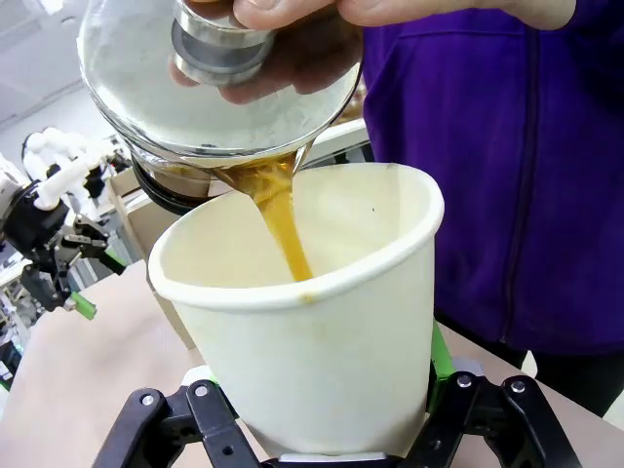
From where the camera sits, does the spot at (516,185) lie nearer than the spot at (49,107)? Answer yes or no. Yes
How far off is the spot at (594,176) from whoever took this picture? About 174mm.
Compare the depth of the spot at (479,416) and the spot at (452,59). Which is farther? Looks like the spot at (452,59).
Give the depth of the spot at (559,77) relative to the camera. Depth: 166mm.
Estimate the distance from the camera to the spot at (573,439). It's 172mm away.
